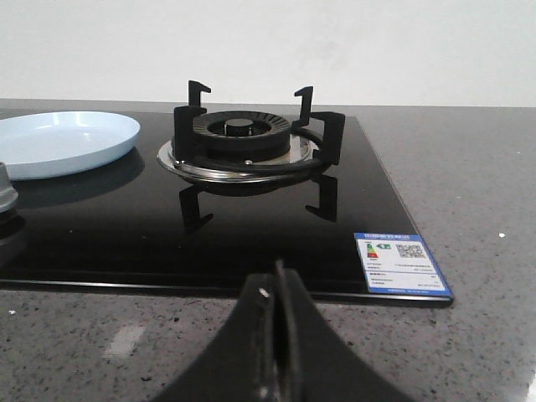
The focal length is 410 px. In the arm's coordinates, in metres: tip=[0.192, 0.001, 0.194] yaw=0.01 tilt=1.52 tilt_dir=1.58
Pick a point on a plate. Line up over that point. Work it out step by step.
Plate: pixel (43, 146)
Where the gripper would land: below the picture
Gap right in the picture: about -0.251 m
Gap up in the picture: about 0.343 m
Picture right, in the arm's axes = (cos(yaw), sin(yaw)) = (cos(0.01), sin(0.01)) = (1.000, 0.010)
Picture up, in the arm's axes = (-sin(yaw), cos(yaw)) = (-0.010, 1.000)
Move = gap right * picture right + gap up * picture up = -0.251 * (1.000, 0.010) + 0.343 * (-0.010, 1.000) = (-0.254, 0.340) m
New position = tip + move = (0.192, 0.001) + (-0.254, 0.340) = (-0.062, 0.341) m
Length of the move = sqrt((-0.254)^2 + 0.340^2) = 0.424 m
Already lined up (within 0.02 m)? 0.424 >= 0.02, so no
